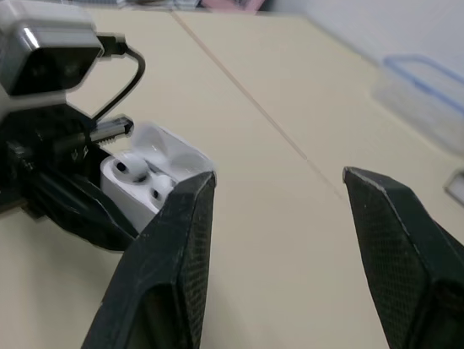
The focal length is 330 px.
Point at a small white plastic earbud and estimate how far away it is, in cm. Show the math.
Pixel: (130, 167)
Edge pixels: (112, 167), (148, 167)
Span in the image = 148 - 112 = 36 px
Real span ≈ 1.7 cm
Depth = focal length * real span / span in the image = 330 * 1.7 / 36 = 15.6 cm
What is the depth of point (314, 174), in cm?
39.6
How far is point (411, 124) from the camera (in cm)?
55.9
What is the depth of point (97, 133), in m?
0.20
